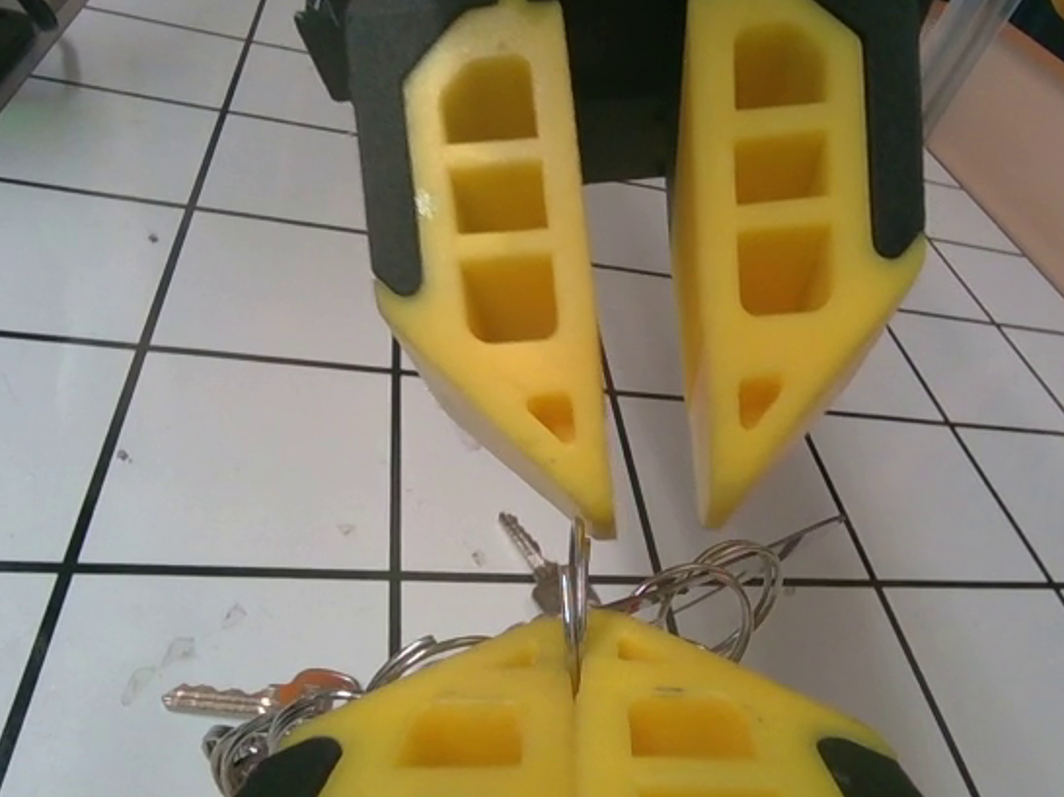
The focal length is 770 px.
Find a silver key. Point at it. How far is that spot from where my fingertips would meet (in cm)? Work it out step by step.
Where the fingertips would meet: pixel (577, 664), depth ≈ 9.3 cm
Silver key: pixel (191, 698), depth ≈ 21.8 cm
Ahead = object depth - fingertip depth = 21.8 - 9.3 = 12.5 cm
Right of the fingertips ≈ -10.8 cm
Down from the fingertips ≈ 5.7 cm
Straight-line distance = √(ahead² + right² + down²) = √(12.5² + (-10.8)² + 5.7²) = 17.5 cm
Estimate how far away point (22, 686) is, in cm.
20.9
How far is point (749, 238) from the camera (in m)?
0.09
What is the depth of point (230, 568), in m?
0.25
